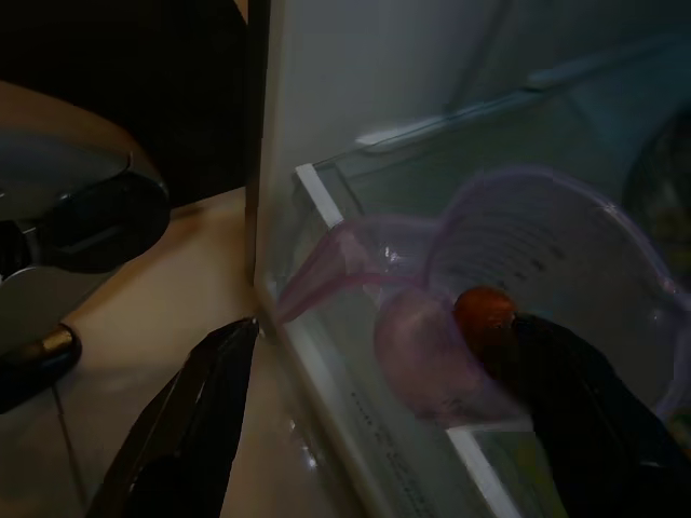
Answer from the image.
1. Which one is closer to the lens, point column 207, row 491 or point column 542, row 322, in this image? Answer in a sentence.
Of the two, point column 207, row 491 and point column 542, row 322, the one nearest the camera is point column 207, row 491.
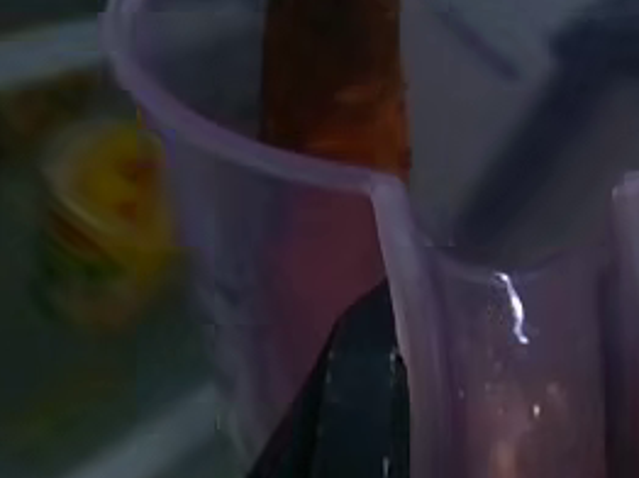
2. Which one is closer to the lens, point column 342, row 323 or point column 115, row 271, in this image? Answer in a sentence.
Of the two, point column 342, row 323 and point column 115, row 271, the one nearest the camera is point column 342, row 323.
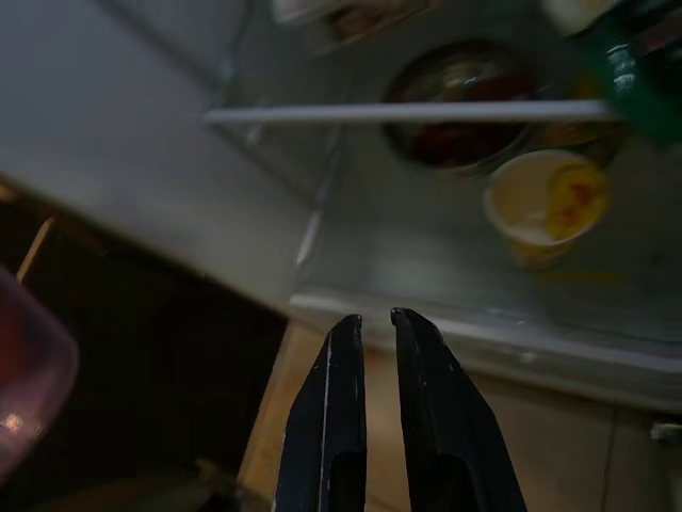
3. Which one is closer to the lens, point column 269, row 369 or point column 531, row 165, in this image? Answer in a sentence.
Of the two, point column 269, row 369 and point column 531, row 165, the one nearest the camera is point column 531, row 165.
